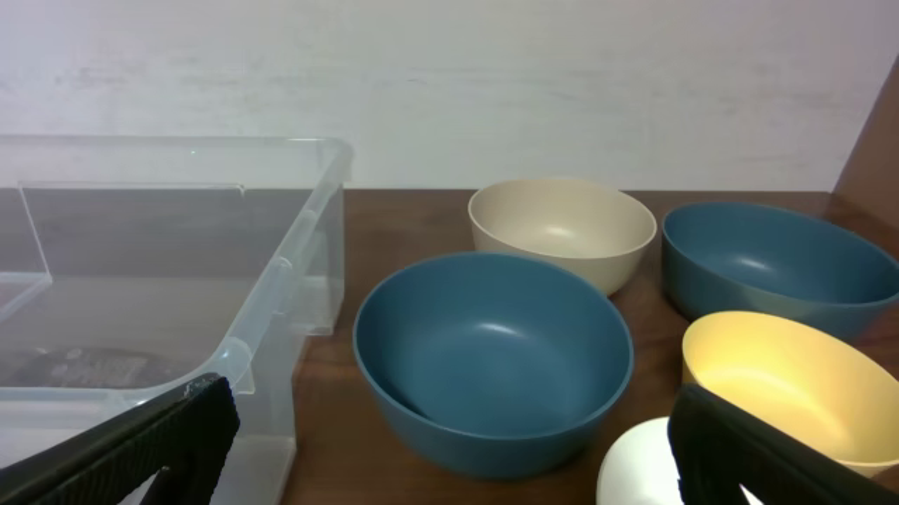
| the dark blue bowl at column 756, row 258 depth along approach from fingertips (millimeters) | 319 |
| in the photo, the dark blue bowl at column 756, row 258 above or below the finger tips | above |
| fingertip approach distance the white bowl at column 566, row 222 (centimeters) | 38 |
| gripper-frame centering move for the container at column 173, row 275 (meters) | 0.25 to the left, 0.12 down |
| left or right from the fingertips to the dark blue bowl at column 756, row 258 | right |
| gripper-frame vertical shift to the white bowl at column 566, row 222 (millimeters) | 103 down |
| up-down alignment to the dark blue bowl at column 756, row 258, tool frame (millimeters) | 115 down |
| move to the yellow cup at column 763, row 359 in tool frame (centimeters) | 22 to the right, 13 down, 19 forward |
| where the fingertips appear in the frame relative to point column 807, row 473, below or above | above |
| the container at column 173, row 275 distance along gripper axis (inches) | 11 |
